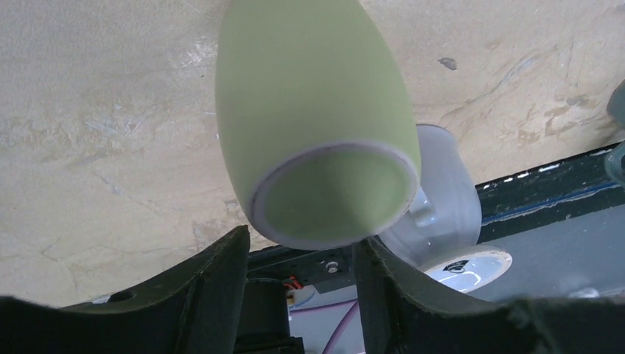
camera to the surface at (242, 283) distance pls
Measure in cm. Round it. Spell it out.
twelve centimetres
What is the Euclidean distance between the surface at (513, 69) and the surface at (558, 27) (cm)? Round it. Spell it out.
three centimetres
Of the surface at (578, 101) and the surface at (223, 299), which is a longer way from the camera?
the surface at (578, 101)
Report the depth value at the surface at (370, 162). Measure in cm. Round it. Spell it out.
nine centimetres
